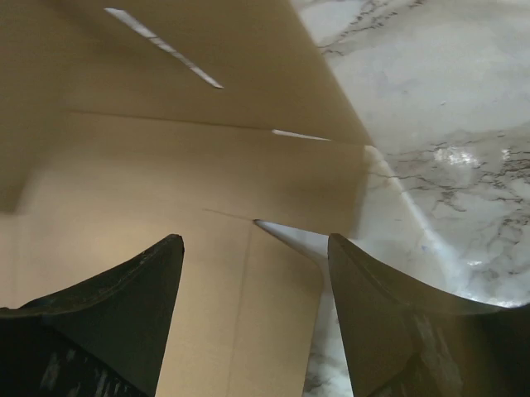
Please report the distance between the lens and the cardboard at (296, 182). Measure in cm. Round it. I'd estimate 21 cm.
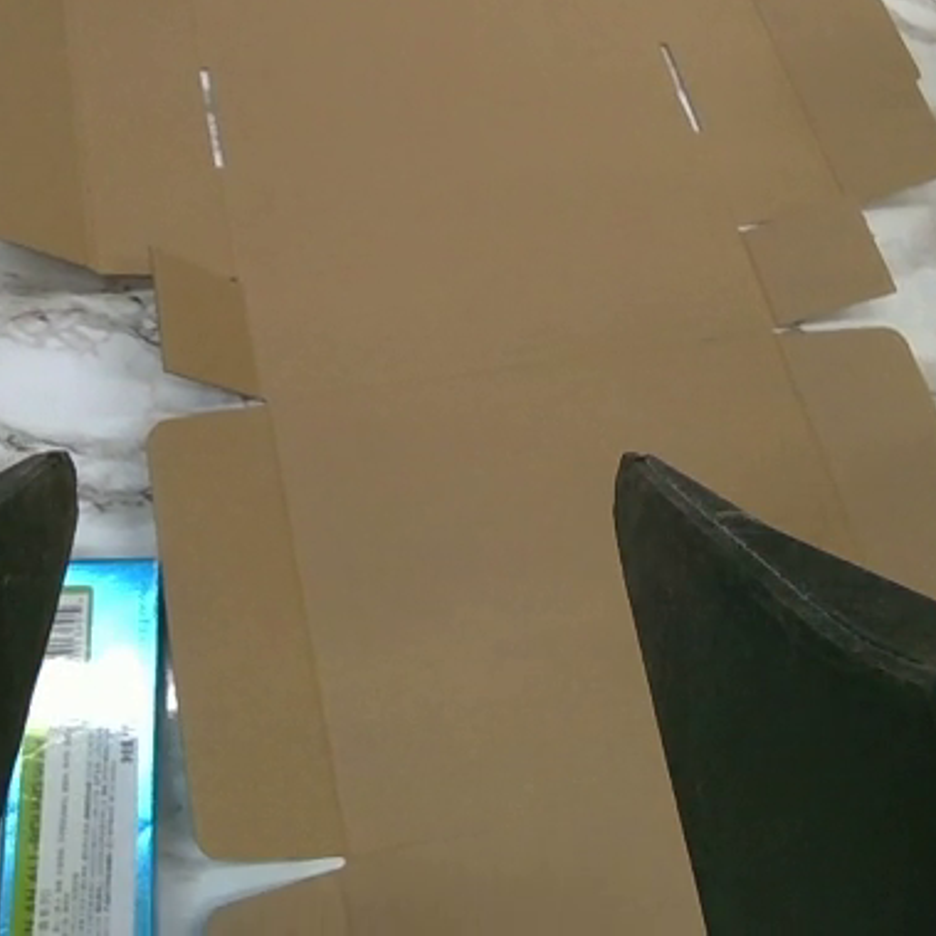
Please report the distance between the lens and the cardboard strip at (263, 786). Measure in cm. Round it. I'd estimate 35 cm.
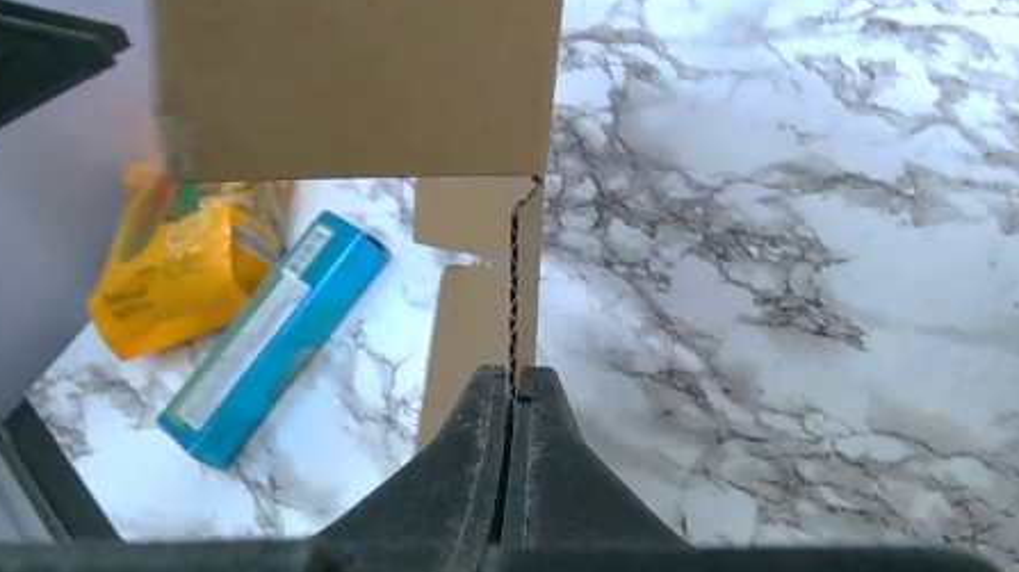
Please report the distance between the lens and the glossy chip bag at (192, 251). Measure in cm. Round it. I'd estimate 64 cm.
